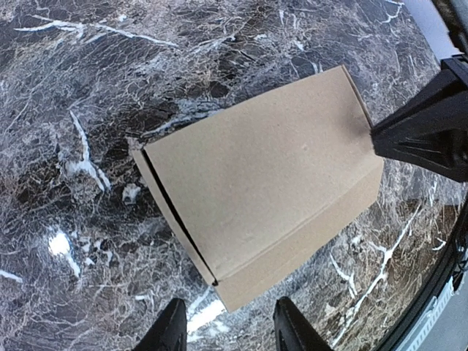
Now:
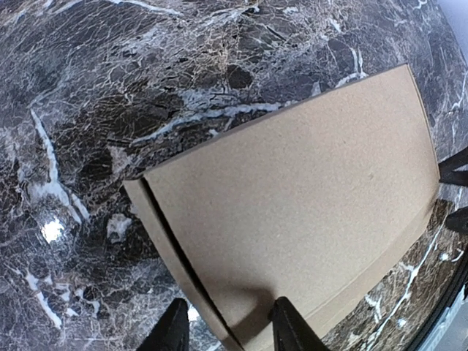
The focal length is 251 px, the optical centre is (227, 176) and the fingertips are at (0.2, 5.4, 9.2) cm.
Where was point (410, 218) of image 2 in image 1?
[351, 183]
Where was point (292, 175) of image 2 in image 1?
[238, 147]
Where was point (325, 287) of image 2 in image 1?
[274, 230]
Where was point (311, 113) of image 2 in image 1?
[250, 107]
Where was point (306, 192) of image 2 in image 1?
[249, 158]
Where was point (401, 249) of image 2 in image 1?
[350, 213]
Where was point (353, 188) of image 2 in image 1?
[288, 156]
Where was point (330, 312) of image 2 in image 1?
[284, 255]
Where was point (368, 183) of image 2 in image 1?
[302, 153]
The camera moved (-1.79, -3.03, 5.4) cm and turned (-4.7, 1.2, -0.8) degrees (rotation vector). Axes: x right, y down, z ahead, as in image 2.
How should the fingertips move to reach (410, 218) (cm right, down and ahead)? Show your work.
Same point in image 1: (351, 183)
Lens distortion: too large to triangulate
Depth: about 12.6 cm
Right of the camera: about 11.4 cm
Down from the camera: about 2.6 cm
Offset = (right, down, depth) - fingertips = (11.4, 2.6, 12.6) - (0.2, 5.4, 9.2) = (11.2, -2.8, 3.4) cm
Between the fingers? no
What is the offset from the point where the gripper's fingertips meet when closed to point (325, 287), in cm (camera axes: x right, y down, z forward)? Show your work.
Same point in image 1: (274, 230)
Lens distortion: too large to triangulate
Depth: about 10.2 cm
Right of the camera: about 4.5 cm
Down from the camera: about 5.1 cm
Offset = (right, down, depth) - fingertips = (4.5, 5.1, 10.2) - (0.2, 5.4, 9.2) = (4.3, -0.3, 1.0) cm
Between the fingers? maybe
